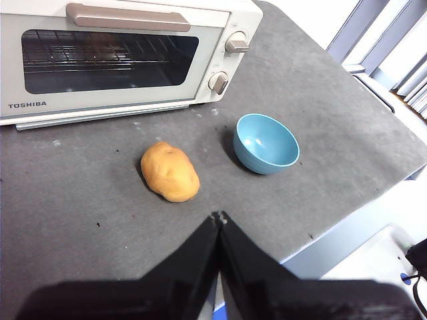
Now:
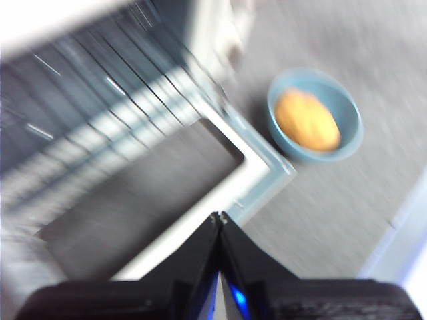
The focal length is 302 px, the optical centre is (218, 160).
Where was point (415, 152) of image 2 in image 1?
[339, 197]
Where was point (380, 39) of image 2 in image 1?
[327, 123]
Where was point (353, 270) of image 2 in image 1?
[274, 256]
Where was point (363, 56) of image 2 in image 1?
[312, 129]
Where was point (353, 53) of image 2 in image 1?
[305, 125]
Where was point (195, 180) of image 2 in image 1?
hidden
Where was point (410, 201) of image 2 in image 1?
[329, 226]
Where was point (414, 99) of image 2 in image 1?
[345, 166]
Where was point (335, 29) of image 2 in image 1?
[295, 108]
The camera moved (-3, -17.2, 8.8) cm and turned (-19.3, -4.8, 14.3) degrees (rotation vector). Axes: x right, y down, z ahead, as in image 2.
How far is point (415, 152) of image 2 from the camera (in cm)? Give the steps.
Match in image 1: (339, 197)
Lens distortion: small
Corrected for the turn = (339, 197) rotated by (19.3, 4.8, -14.3) degrees = (367, 57)
Parallax in y = 57 - 152 = -95 px
Pixels from centre = 57 - 160 = -103 px
Depth = (focal length · move down - pixels from centre · move ahead) / parallax = (302 · (-17.2) - (-103) · 8.8) / (-95) = (-5194.4 - (-906.4)) / (-95) = -4288 / (-95) = 45.1 cm
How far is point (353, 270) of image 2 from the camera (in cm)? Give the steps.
Match in image 1: (274, 256)
Lens distortion: small
Corrected for the turn = (274, 256) rotated by (19.3, 4.8, -14.3) degrees = (307, 134)
Parallax in y = 134 - 270 = -136 px
Pixels from centre = 134 - 160 = -26 px
Depth = (focal length · move down - pixels from centre · move ahead) / parallax = (302 · (-17.2) - (-26) · 8.8) / (-136) = (-5194.4 - (-228.8)) / (-136) = -4965.6 / (-136) = 36.5 cm
